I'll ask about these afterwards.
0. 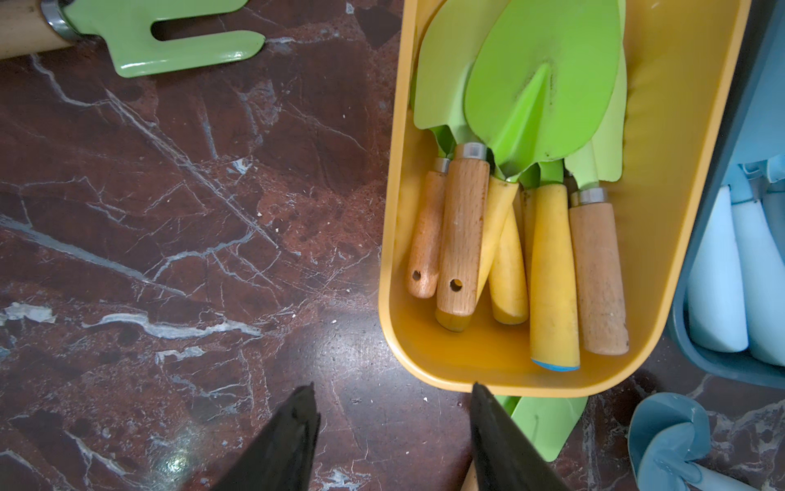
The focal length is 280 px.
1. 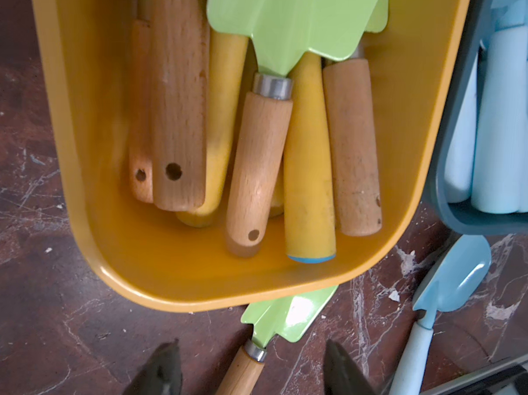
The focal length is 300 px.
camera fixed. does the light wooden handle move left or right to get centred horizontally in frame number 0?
Left
